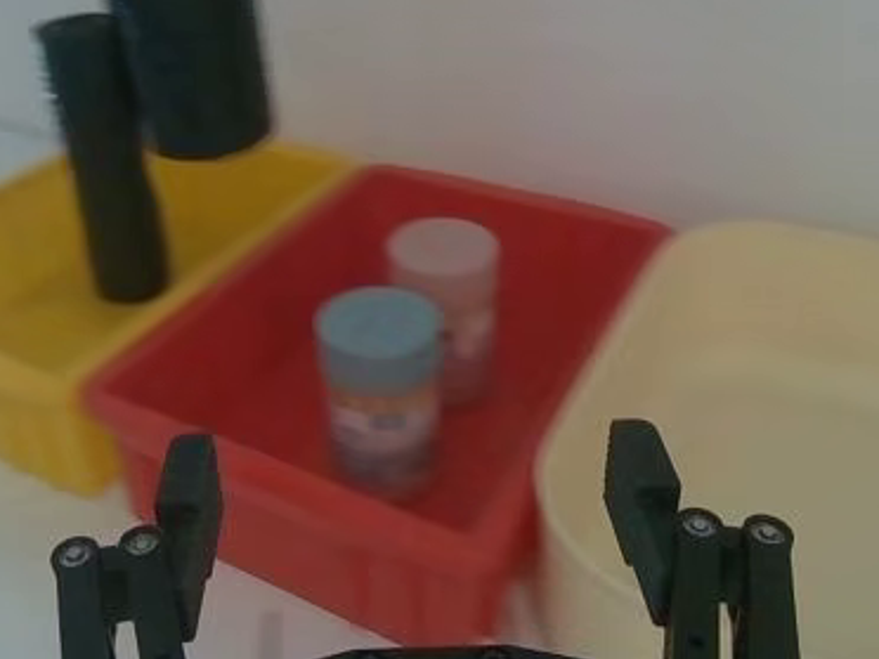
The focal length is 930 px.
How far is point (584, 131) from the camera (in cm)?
52.3
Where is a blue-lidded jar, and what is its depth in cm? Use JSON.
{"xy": [376, 329], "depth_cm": 36.7}
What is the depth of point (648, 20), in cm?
47.6
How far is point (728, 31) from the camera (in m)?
0.459
